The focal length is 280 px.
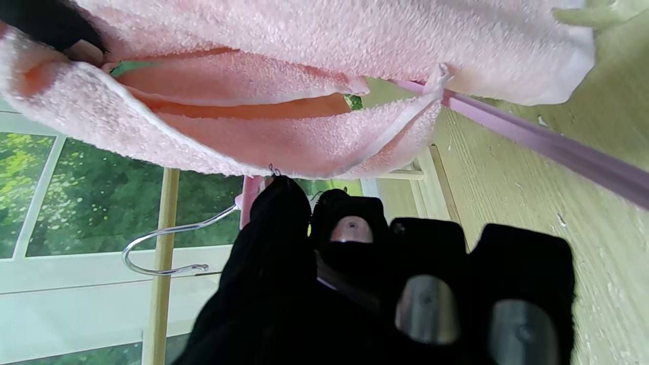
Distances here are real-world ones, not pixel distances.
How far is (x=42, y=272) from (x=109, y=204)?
0.128 metres

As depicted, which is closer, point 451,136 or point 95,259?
point 451,136

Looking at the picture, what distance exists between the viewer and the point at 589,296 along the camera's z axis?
216 millimetres

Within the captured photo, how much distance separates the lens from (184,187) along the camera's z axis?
1.775ft

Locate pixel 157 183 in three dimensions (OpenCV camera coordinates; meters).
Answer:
(-0.332, 0.000, 0.526)

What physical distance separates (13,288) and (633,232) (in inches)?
27.63

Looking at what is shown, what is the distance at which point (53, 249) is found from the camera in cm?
42.0

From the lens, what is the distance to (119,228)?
0.470m

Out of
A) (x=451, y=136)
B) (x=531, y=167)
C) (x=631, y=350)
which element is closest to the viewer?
(x=631, y=350)

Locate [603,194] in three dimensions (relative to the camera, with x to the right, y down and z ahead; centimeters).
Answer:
(20.5, 0.8, 20.6)

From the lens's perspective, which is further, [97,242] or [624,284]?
[97,242]

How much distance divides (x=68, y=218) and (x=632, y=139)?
2.293ft

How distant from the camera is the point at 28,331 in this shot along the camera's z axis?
0.379 meters

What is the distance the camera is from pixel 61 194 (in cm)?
46.1

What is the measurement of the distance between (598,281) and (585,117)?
0.423 feet

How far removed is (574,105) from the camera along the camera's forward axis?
224mm

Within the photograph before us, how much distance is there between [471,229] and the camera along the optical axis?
323 mm

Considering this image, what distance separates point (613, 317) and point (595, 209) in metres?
0.081

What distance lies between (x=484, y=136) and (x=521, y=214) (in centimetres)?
9.2

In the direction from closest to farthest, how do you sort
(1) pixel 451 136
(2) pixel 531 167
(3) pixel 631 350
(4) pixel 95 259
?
(3) pixel 631 350
(2) pixel 531 167
(1) pixel 451 136
(4) pixel 95 259

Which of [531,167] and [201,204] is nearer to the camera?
[531,167]

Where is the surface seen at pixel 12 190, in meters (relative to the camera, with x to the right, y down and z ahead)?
(-0.516, 0.011, 0.438)

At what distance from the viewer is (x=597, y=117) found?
0.209 m
